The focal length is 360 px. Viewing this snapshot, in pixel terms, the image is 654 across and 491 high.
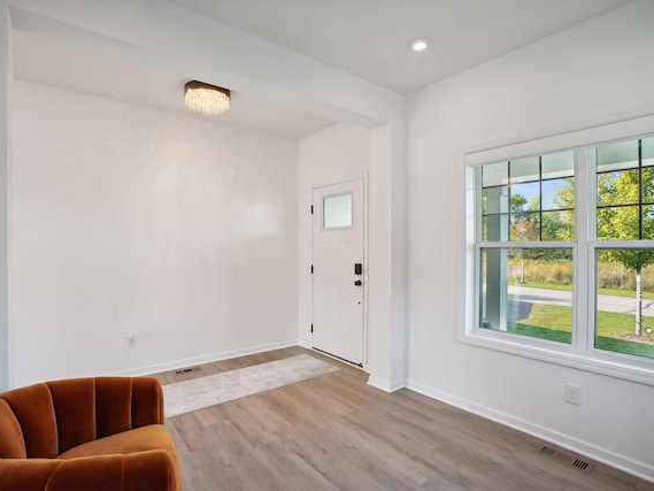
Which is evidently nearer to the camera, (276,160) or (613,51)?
(613,51)

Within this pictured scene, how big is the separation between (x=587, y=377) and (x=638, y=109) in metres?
1.65

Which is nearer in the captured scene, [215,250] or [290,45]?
[290,45]

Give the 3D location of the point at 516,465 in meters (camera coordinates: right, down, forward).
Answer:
(1.16, 1.34, 2.23)

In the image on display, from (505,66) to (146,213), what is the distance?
3.51 metres

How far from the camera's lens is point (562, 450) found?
2.37 m

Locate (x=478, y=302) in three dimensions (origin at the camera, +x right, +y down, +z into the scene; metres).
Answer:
(1.27, 0.48, 3.05)

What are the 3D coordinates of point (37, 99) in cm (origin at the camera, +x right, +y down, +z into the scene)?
(-256, -129, 317)

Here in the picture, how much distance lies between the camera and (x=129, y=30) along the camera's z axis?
1.99 m

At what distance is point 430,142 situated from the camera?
3.26 meters

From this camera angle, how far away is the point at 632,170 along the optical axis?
2272 millimetres

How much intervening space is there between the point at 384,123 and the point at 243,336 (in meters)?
2.91

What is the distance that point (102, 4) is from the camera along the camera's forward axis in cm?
192

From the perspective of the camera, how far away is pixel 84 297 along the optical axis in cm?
340

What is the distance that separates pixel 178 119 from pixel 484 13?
3.08 meters

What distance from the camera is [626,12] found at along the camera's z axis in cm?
217

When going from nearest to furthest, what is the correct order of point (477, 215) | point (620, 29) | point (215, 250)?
1. point (620, 29)
2. point (477, 215)
3. point (215, 250)

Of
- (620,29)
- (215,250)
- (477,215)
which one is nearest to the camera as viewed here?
(620,29)

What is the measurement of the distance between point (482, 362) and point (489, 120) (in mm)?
1907

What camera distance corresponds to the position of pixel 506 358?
2737mm

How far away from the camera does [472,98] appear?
9.70ft

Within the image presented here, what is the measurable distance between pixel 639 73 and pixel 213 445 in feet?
11.5

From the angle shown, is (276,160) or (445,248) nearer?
(445,248)
